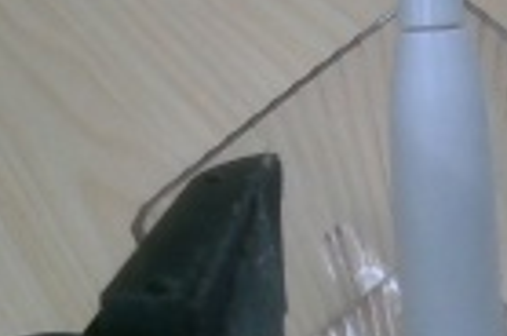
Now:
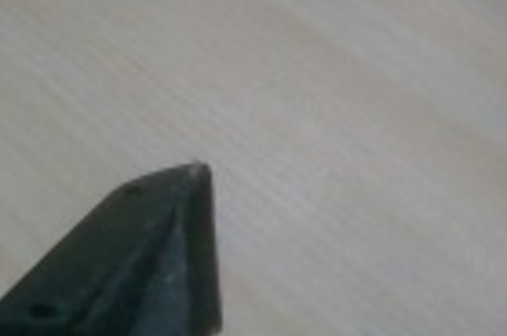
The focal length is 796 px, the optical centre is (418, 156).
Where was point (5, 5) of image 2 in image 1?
out of view
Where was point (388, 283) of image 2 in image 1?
out of view
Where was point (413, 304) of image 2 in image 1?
out of view
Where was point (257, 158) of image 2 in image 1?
out of view
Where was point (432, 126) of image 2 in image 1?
out of view
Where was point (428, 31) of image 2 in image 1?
out of view
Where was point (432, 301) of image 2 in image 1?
out of view
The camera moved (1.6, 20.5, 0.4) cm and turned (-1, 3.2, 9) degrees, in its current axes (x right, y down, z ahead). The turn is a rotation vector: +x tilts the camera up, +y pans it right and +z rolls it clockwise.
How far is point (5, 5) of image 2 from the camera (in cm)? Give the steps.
Match in image 1: out of view, so can't triangulate
Estimated depth ≈ 20.0 cm
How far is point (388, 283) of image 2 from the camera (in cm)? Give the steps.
Match in image 1: out of view, so can't triangulate
Estimated depth ≈ 15.6 cm
